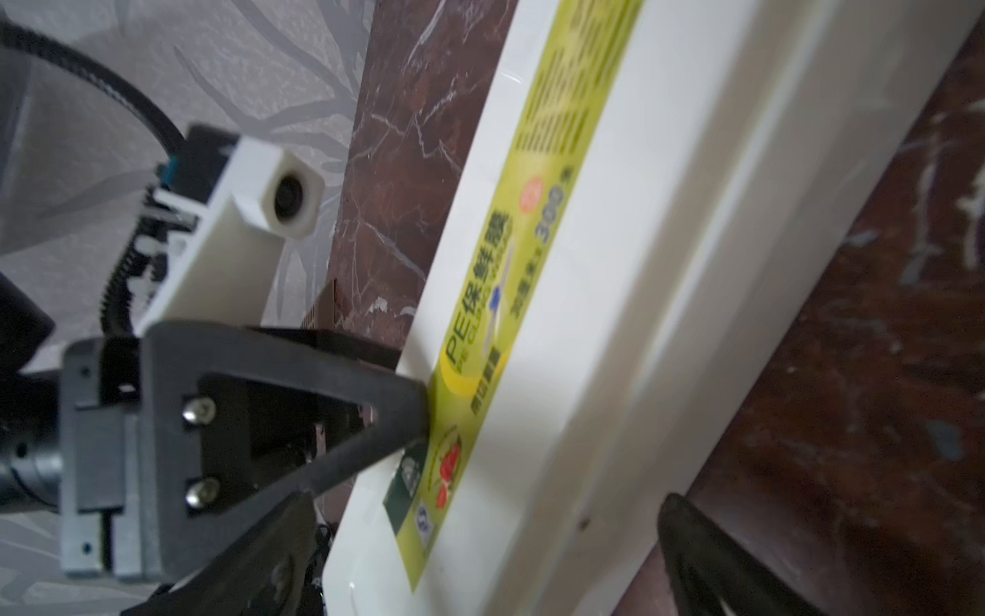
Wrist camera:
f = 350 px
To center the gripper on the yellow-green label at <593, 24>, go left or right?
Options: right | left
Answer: right
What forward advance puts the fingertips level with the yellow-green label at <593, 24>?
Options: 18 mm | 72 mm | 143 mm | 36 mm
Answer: 36 mm
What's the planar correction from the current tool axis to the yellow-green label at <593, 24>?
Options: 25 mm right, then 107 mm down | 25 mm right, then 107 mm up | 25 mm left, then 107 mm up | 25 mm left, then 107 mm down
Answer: 25 mm right, then 107 mm up
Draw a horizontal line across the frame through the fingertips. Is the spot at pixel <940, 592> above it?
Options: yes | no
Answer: no
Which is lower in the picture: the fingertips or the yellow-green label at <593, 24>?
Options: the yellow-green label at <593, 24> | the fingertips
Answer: the fingertips
